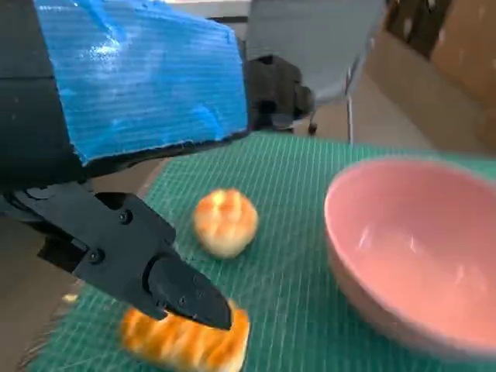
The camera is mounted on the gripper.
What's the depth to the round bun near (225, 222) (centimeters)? Approx. 33.0 centimeters
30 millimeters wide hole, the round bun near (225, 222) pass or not No
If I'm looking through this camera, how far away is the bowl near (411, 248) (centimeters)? Approx. 33.6 centimeters
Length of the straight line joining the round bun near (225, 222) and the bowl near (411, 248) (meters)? Approx. 0.208 meters
